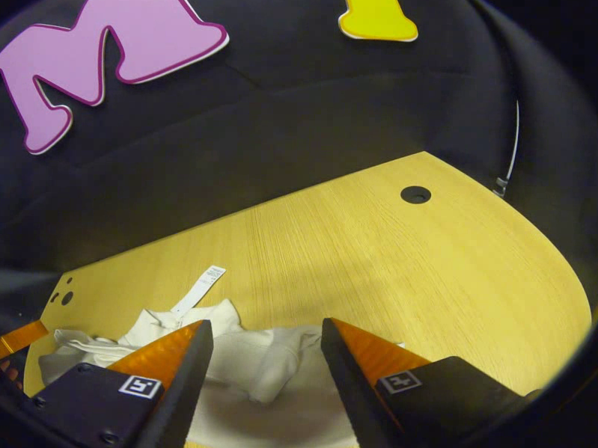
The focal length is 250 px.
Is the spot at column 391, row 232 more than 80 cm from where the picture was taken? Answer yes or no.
no
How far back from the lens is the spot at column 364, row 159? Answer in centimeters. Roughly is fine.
49 cm
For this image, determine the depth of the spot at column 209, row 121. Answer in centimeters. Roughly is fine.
31 cm
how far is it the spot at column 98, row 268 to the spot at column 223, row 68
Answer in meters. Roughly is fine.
0.62 m
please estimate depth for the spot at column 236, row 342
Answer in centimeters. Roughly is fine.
24 cm
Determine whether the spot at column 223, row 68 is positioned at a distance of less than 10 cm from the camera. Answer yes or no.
no
